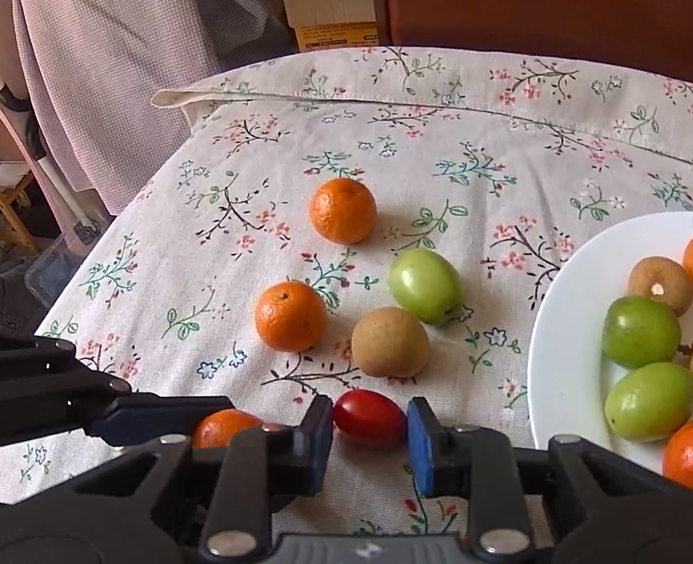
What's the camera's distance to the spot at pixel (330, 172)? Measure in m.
0.271 meters.
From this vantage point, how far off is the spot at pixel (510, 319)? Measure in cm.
19.1 centimeters.
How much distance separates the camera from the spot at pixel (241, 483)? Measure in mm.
73 millimeters.
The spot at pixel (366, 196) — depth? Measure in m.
0.221 meters.
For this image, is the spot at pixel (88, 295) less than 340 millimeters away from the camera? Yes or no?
Yes.
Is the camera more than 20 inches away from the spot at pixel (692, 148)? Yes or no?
No.
